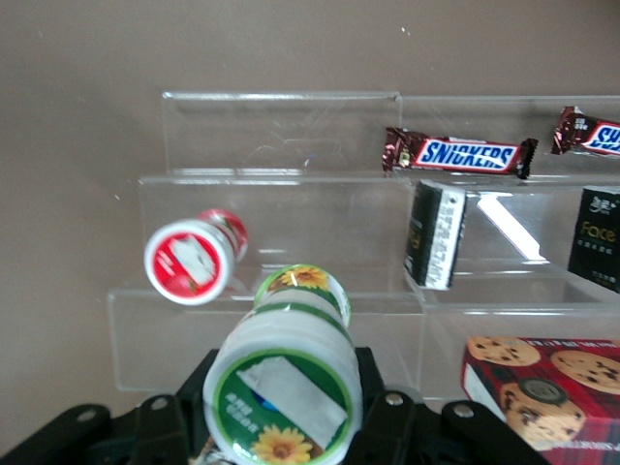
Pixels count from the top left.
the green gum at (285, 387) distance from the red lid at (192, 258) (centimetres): 14.8
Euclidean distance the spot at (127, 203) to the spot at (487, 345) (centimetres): 37.5
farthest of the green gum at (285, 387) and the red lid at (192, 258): red lid
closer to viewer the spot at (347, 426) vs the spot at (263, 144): spot at (347, 426)
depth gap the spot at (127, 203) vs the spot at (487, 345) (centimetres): 14.1
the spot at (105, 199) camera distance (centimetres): 40.5
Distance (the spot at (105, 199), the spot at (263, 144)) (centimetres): 18.5
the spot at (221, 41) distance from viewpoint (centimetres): 37.4
